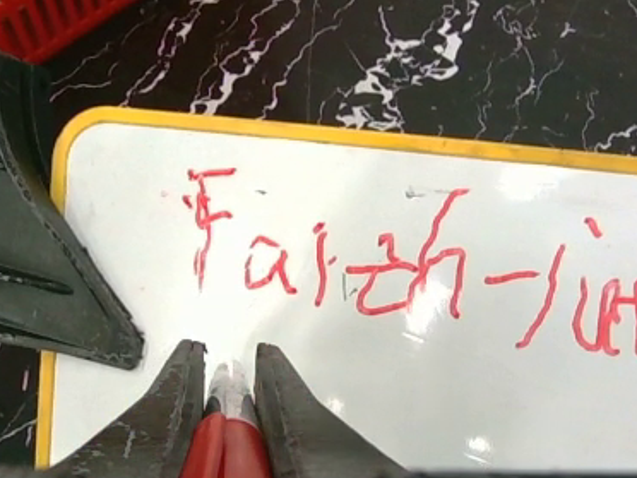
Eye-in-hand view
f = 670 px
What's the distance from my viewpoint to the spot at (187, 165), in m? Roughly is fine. 0.24
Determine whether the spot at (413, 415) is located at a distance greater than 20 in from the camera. No.
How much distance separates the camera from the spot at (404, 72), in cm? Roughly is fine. 49
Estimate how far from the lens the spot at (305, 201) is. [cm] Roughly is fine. 24
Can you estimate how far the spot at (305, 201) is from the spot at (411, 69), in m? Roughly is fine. 0.29
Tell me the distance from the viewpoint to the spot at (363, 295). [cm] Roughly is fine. 23
